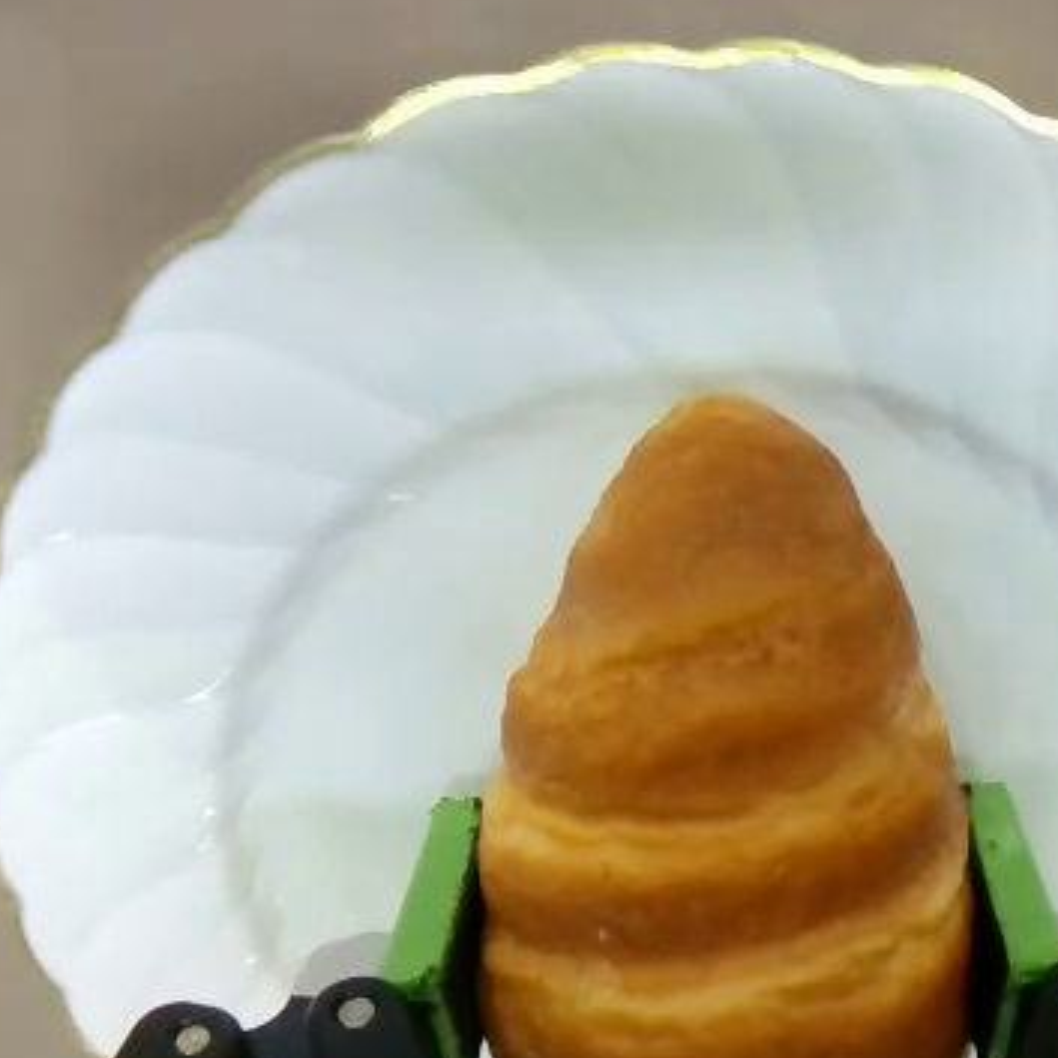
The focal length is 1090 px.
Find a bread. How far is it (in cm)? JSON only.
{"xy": [729, 831], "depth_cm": 11.6}
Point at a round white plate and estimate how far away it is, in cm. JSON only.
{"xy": [316, 472], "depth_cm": 13.0}
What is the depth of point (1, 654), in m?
0.136
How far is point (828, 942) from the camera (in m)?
0.114
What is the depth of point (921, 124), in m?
0.116
